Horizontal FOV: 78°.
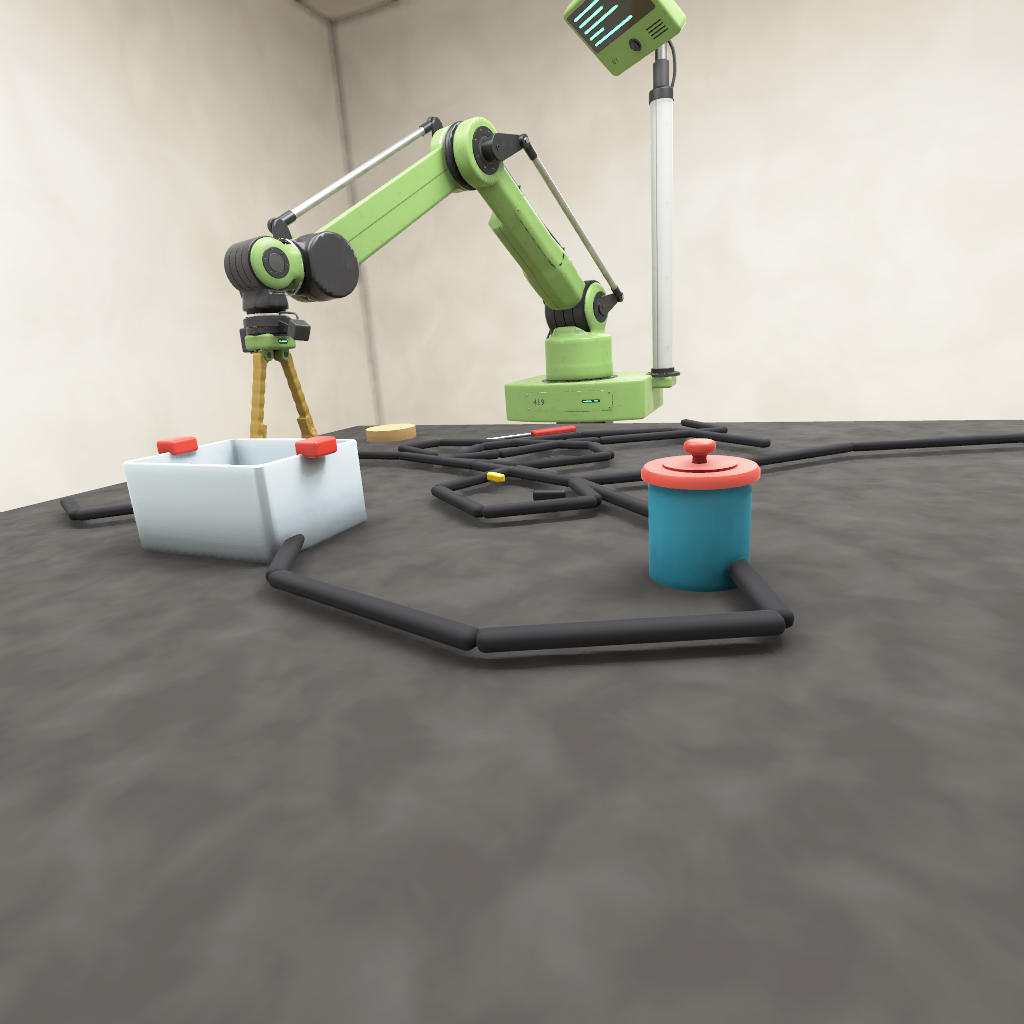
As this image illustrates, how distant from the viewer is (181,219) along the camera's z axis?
251.1cm

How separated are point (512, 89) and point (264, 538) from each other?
3159 millimetres

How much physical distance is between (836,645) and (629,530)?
24.8 cm

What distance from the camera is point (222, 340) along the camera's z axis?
2718 mm

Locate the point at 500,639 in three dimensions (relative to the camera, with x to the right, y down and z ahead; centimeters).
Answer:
(-0.6, 7.2, 35.1)

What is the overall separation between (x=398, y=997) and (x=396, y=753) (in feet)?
0.37

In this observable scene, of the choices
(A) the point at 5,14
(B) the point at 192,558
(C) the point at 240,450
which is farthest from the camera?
(A) the point at 5,14

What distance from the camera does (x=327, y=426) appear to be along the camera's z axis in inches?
132.23

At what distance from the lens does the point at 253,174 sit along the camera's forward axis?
2.83 meters

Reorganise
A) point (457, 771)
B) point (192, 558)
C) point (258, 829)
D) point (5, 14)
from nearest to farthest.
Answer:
point (258, 829), point (457, 771), point (192, 558), point (5, 14)

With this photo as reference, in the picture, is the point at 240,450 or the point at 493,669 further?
the point at 240,450

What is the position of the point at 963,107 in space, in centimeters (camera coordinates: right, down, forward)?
(169.0, -151.4, 234.3)

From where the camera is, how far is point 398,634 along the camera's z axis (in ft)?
1.33

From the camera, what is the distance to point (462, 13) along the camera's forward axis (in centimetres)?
296.2

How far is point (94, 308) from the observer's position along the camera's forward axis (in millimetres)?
2218

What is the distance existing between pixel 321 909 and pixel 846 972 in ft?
0.53

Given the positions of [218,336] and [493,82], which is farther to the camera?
[493,82]

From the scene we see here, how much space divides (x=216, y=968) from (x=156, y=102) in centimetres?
305.7

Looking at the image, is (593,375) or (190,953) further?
(593,375)

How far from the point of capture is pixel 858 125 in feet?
8.14

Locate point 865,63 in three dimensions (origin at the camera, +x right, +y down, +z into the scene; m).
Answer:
(1.367, -1.735, 2.422)

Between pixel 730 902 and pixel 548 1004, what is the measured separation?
6.7cm

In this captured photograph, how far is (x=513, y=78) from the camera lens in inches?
116.12
